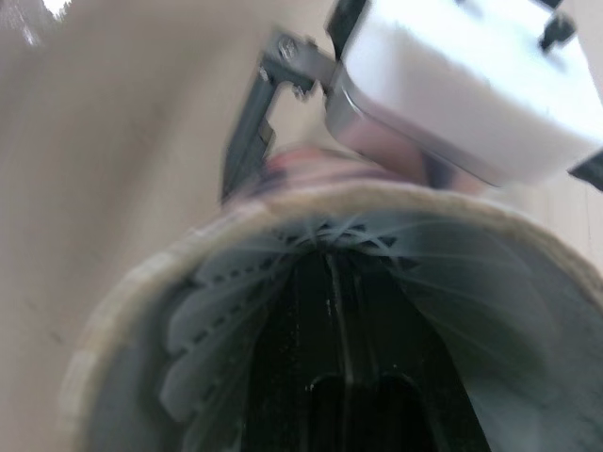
The point at (261,339) sits six centimetres from the camera.
The point at (369,287) sits seven centimetres from the camera.
The point at (384,31) sits six centimetres from the camera.
The point at (370,139) sits eight centimetres from the camera.
The point at (583,146) sits six centimetres from the camera.
